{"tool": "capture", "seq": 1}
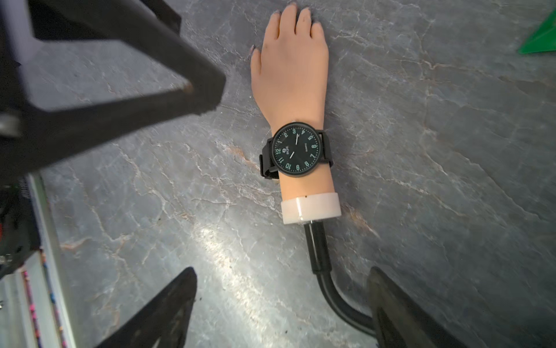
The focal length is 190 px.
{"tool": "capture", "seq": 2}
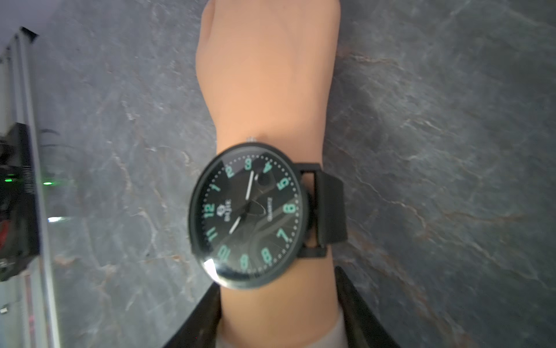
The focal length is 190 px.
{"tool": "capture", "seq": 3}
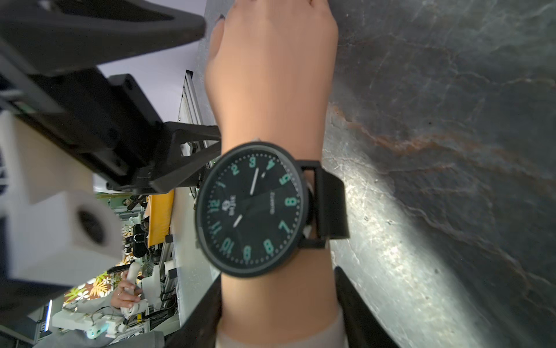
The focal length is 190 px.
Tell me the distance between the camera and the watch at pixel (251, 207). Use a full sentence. In camera coordinates, the watch at pixel (251, 207) has a depth of 7.3 cm.
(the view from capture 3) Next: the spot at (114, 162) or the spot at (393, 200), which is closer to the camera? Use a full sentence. Comparing the spot at (114, 162) and the spot at (393, 200), the smaller distance from the camera belongs to the spot at (393, 200).
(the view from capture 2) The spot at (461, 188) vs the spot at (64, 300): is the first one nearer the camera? yes
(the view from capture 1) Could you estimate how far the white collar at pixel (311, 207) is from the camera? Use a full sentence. From the lens, the white collar at pixel (311, 207) is about 14.2 cm away.
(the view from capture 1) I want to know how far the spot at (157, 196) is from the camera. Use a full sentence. The range from the camera to the spot at (157, 196) is 22.7 cm.
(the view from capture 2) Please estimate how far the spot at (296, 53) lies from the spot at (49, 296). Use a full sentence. The spot at (296, 53) and the spot at (49, 296) sit about 32.4 cm from each other.
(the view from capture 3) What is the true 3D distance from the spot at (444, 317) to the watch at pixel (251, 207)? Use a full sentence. distance from the spot at (444, 317) to the watch at pixel (251, 207) is roughly 11.4 cm
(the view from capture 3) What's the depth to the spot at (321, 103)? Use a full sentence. The spot at (321, 103) is at a depth of 9.3 cm.
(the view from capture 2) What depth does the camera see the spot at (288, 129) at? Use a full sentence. The distance from the camera to the spot at (288, 129) is 8.2 cm.
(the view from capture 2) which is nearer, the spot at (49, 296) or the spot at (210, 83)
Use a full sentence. Of the spot at (210, 83) and the spot at (49, 296), the one nearer the lens is the spot at (210, 83).
